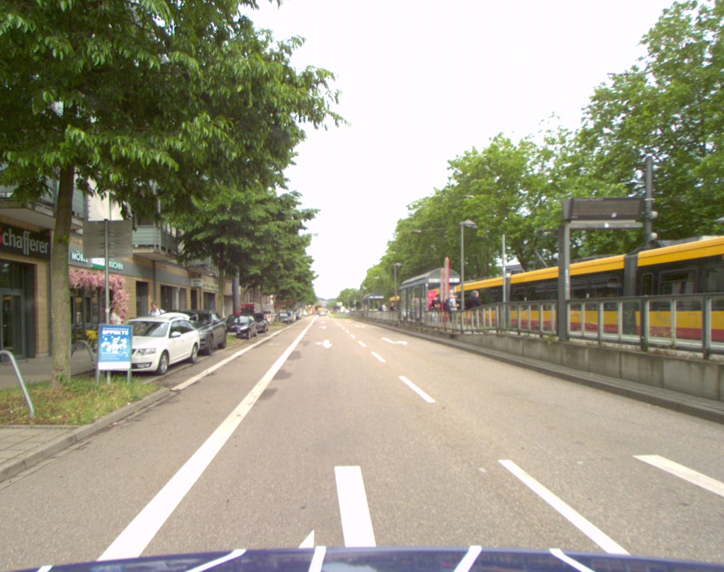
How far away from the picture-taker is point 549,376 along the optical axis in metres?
10.0

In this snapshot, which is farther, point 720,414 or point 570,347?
point 570,347

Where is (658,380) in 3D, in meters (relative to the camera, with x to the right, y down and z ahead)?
(4.56, 1.49, 7.52)

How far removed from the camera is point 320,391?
9387 millimetres

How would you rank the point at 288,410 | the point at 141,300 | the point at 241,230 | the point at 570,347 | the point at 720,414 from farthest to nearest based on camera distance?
1. the point at 141,300
2. the point at 241,230
3. the point at 570,347
4. the point at 288,410
5. the point at 720,414

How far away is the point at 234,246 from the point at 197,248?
2.44 m

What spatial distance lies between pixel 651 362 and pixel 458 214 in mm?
39872

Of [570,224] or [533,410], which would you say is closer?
[533,410]

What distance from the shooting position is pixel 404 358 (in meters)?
14.9

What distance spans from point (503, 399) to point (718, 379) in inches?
116

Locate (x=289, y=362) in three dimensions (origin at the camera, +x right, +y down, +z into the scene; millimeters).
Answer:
(-2448, 2506, 14572)

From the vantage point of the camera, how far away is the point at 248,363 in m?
14.6

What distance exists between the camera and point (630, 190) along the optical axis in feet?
115

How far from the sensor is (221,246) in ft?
75.0

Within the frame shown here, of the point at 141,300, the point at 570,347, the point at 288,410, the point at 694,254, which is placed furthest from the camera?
the point at 141,300

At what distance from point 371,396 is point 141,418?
13.7 ft

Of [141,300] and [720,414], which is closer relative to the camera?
[720,414]

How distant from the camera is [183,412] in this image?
7.65 metres

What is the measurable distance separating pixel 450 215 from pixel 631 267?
3918 cm

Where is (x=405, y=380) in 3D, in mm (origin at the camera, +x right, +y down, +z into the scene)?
(965, 2221, 10769)

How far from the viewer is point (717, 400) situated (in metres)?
6.47

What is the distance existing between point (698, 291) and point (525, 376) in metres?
10.8

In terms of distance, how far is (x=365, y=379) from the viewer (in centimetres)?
1091
